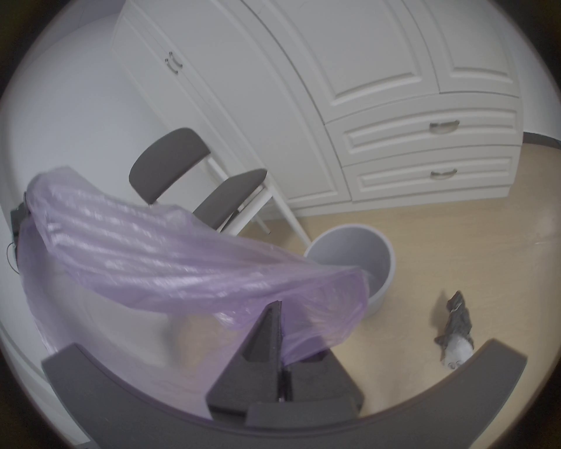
point (259, 232) depth value	1.063 m
point (389, 184) depth value	0.523 m
point (280, 200) depth value	0.540 m
point (253, 154) depth value	0.672 m
point (247, 234) depth value	1.134 m
point (280, 108) depth value	0.463 m
